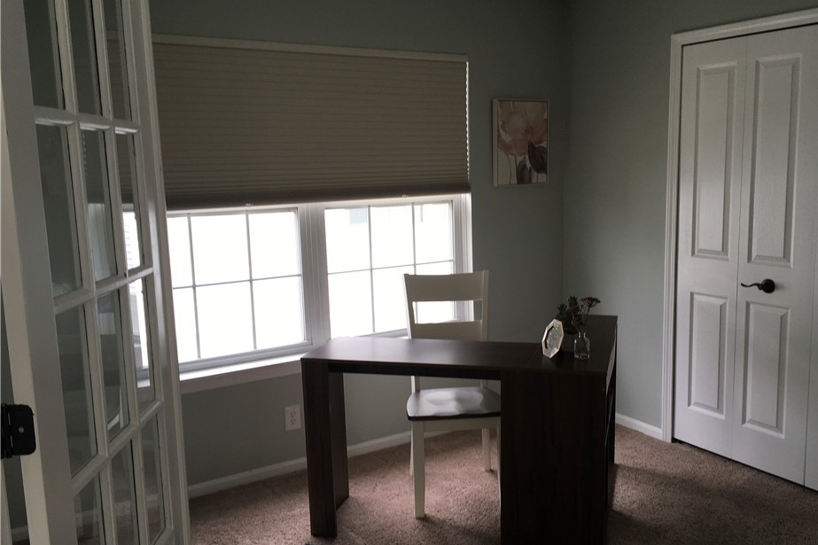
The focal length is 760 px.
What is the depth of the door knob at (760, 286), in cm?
347.7
